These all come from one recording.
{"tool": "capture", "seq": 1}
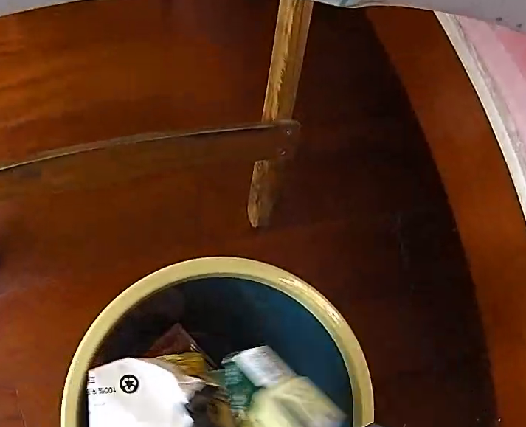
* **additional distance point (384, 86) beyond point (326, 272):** 169 mm.
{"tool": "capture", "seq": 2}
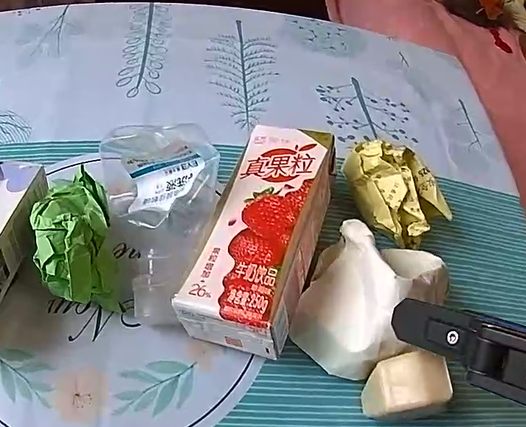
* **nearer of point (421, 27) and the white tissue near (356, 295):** The white tissue near (356, 295).
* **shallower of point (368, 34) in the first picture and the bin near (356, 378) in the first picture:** The bin near (356, 378) in the first picture.
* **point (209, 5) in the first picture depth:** 770 mm.
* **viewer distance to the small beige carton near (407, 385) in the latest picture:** 194 mm.
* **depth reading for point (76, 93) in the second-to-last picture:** 632 mm.
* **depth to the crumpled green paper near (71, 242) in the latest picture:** 205 mm.
